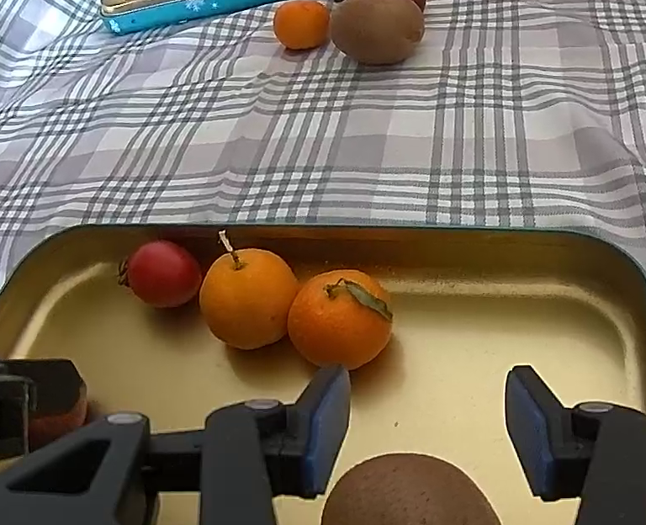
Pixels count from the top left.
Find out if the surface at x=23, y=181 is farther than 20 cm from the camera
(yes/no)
Yes
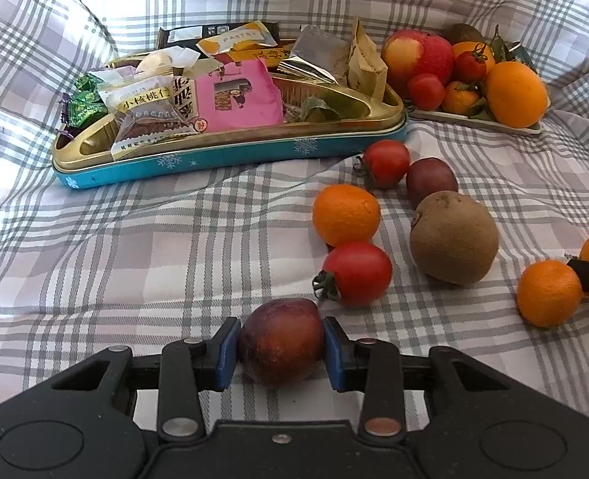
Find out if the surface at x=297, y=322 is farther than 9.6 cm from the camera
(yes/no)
Yes
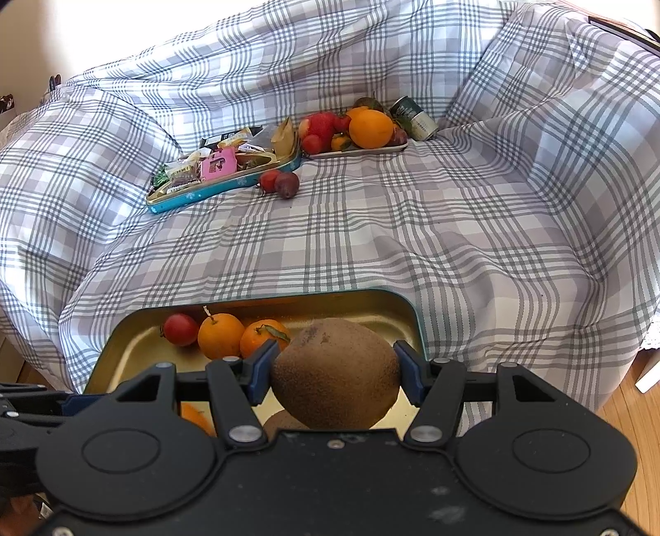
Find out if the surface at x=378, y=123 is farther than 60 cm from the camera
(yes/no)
No
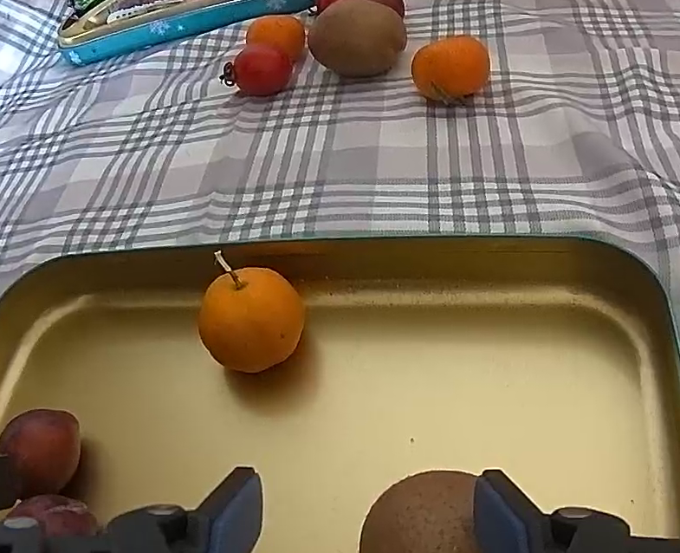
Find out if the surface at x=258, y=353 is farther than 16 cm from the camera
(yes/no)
Yes
